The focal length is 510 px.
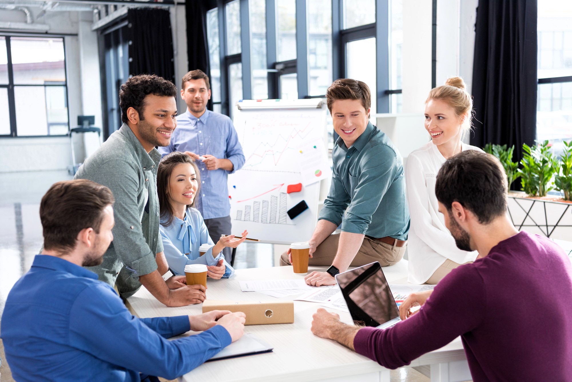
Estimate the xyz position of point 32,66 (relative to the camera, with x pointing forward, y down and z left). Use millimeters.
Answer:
(12711, -3114, 6339)

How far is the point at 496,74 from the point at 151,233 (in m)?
3.13

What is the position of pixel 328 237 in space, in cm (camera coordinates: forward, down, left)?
(234, 22, -20)

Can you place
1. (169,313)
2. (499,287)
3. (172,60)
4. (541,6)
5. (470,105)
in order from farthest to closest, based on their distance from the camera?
(172,60)
(541,6)
(470,105)
(169,313)
(499,287)

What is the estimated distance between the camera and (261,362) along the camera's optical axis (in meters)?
1.27

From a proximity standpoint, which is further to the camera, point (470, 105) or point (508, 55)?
point (508, 55)

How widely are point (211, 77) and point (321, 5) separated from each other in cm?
281

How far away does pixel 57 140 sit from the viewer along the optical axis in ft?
42.3

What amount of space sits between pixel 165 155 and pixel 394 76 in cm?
264

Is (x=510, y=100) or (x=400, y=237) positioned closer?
(x=400, y=237)

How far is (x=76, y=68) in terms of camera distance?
13.0 meters

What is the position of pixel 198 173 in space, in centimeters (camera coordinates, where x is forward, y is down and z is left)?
(251, -8, 43)

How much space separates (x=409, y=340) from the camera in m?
1.19

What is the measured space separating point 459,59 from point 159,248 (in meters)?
3.13

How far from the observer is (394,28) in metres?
4.95

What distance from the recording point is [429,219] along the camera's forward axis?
1.94m

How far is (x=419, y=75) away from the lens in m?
4.13

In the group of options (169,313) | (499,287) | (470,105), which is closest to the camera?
(499,287)

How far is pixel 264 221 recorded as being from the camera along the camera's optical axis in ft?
12.7

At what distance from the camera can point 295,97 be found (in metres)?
6.40

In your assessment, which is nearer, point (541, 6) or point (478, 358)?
point (478, 358)

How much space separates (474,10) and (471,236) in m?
3.39

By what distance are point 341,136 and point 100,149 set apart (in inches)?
40.4
